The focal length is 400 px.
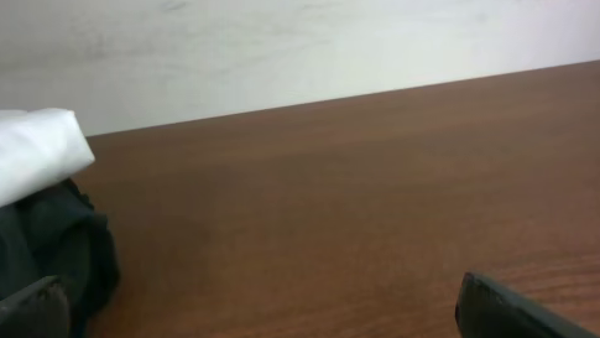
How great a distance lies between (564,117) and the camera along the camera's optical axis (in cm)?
54.3

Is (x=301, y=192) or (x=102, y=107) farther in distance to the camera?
(x=102, y=107)

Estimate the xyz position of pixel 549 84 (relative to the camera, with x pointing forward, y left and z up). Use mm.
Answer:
(632, -376, 128)

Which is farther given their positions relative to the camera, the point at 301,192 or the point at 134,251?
the point at 301,192

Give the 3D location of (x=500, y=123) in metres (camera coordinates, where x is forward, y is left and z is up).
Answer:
(0.538, -0.257, 0.060)

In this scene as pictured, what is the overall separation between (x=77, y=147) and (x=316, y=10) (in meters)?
0.411

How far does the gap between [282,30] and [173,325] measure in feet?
1.404

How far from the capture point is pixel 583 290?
0.310 m

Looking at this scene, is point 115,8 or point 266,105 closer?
point 115,8

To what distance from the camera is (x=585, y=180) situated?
424 millimetres

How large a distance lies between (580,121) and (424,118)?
18.4 cm

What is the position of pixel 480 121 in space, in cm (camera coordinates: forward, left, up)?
(54.5, -23.5, 6.2)

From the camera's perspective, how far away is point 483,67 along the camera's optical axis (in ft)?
2.196

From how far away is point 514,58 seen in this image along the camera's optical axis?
67.1 centimetres

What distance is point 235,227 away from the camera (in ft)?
1.280

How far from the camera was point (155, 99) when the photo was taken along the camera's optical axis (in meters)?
0.588

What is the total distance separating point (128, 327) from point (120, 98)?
1.268 ft

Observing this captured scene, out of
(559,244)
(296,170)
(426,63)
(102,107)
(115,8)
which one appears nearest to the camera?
(559,244)

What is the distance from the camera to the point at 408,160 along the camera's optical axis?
475 mm

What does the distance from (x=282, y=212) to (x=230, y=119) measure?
9.81 inches

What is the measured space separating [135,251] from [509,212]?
34.9 cm

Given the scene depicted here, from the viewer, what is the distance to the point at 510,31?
0.647 metres

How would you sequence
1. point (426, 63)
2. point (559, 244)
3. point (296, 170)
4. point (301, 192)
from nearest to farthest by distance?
point (559, 244), point (301, 192), point (296, 170), point (426, 63)
